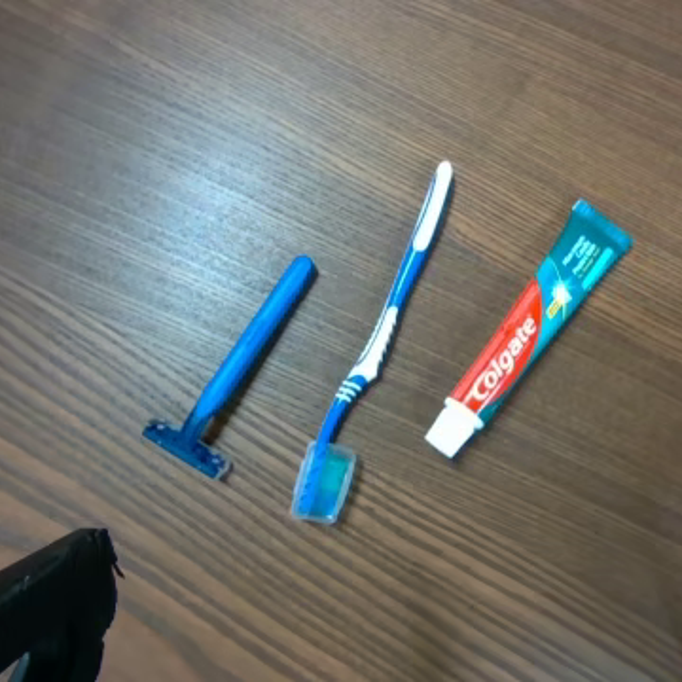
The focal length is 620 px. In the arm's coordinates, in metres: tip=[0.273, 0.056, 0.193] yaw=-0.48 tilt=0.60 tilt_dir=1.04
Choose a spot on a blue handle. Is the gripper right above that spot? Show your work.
Blue handle: at (302, 271)
Going straight down, the gripper lands at: (395, 470)
Offset right in the image ≈ -0.047 m
Offset up in the image ≈ 0.094 m
Image right, in the arm's axes = (cos(yaw), sin(yaw)) = (cos(-0.48), sin(-0.48)) = (0.887, -0.462)
Image up, in the arm's axes = (-sin(yaw), cos(yaw)) = (0.462, 0.887)
Move = offset right * image right + offset up * image up = -0.047 * (0.887, -0.462) + 0.094 * (0.462, 0.887) = (0.002, 0.105) m
Target = tip + move = (0.273, 0.056) + (0.002, 0.105) = (0.275, 0.161) m
Distance to move = sqrt(0.002^2 + 0.105^2) = 0.105 m
Lined up (within 0.02 m)? 0.105 >= 0.02, so no
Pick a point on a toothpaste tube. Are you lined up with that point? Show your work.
Toothpaste tube: at (592, 247)
Going straight down, the gripper lands at: (395, 470)
Offset right in the image ≈ 0.096 m
Offset up in the image ≈ 0.111 m
Image right, in the arm's axes = (cos(yaw), sin(yaw)) = (cos(-0.48), sin(-0.48)) = (0.887, -0.462)
Image up, in the arm's axes = (-sin(yaw), cos(yaw)) = (0.462, 0.887)
Move = offset right * image right + offset up * image up = 0.096 * (0.887, -0.462) + 0.111 * (0.462, 0.887) = (0.136, 0.054) m
Target = tip + move = (0.273, 0.056) + (0.136, 0.054) = (0.409, 0.110) m
Distance to move = sqrt(0.136^2 + 0.054^2) = 0.146 m
Lined up (within 0.02 m)? 0.146 >= 0.02, so no
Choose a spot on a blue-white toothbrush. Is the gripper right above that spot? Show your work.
Blue-white toothbrush: at (326, 470)
Going straight down, the gripper lands at: (395, 470)
Offset right in the image ≈ -0.032 m
Offset up in the image ≈ 0.000 m
Image right, in the arm's axes = (cos(yaw), sin(yaw)) = (cos(-0.48), sin(-0.48)) = (0.887, -0.462)
Image up, in the arm's axes = (-sin(yaw), cos(yaw)) = (0.462, 0.887)
Move = offset right * image right + offset up * image up = -0.032 * (0.887, -0.462) + 0.000 * (0.462, 0.887) = (-0.028, 0.015) m
Target = tip + move = (0.273, 0.056) + (-0.028, 0.015) = (0.245, 0.071) m
Distance to move = sqrt((-0.028)^2 + 0.015^2) = 0.032 m
Lined up (within 0.02 m)? 0.032 >= 0.02, so no
